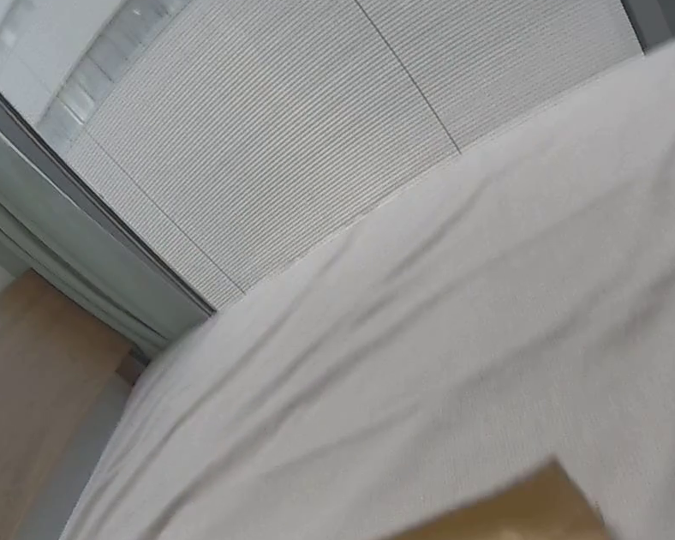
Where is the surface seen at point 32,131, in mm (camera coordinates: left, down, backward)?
(871, -430, -1184)

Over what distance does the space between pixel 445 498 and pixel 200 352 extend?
0.86m

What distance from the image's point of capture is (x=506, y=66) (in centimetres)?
94.5

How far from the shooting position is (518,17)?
89.6 centimetres

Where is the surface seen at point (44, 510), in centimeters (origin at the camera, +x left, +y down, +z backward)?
(71.1, 50.7, -85.1)

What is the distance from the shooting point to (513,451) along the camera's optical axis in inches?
10.11

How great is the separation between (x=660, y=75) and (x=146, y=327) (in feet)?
4.42

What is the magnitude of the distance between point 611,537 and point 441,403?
183 mm

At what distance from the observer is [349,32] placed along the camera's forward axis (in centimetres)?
97.2

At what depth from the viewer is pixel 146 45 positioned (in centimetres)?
104.3

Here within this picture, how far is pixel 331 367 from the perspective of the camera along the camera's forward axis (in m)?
0.52

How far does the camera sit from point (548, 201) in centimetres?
50.0

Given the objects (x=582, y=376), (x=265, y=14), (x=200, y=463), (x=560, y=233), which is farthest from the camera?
(x=265, y=14)

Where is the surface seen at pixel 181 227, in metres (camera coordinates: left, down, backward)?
(0.431, -0.127, -1.244)

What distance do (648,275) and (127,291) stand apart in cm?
123.4

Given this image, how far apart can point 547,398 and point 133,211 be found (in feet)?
4.05

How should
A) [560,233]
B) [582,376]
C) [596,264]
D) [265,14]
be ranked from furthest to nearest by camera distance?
[265,14] > [560,233] > [596,264] > [582,376]

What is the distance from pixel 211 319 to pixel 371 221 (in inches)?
22.16

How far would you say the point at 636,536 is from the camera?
0.526 ft

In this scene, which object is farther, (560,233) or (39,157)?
(39,157)

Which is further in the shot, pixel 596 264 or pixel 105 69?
pixel 105 69

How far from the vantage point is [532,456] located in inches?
9.57

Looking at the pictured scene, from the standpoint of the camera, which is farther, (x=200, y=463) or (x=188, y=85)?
(x=188, y=85)
